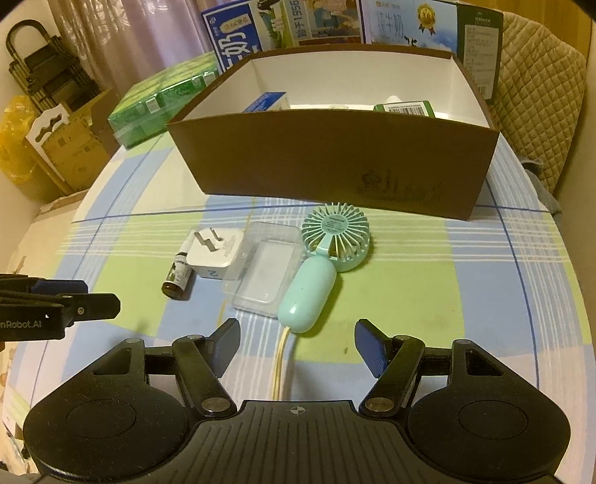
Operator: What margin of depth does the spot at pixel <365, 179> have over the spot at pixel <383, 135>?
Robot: 5.1 centimetres.
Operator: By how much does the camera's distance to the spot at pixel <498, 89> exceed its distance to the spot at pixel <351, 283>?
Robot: 16.7 centimetres.
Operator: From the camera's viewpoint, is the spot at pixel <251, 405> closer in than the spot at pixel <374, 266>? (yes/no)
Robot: Yes.
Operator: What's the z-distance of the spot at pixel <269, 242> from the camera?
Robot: 29.4 centimetres.
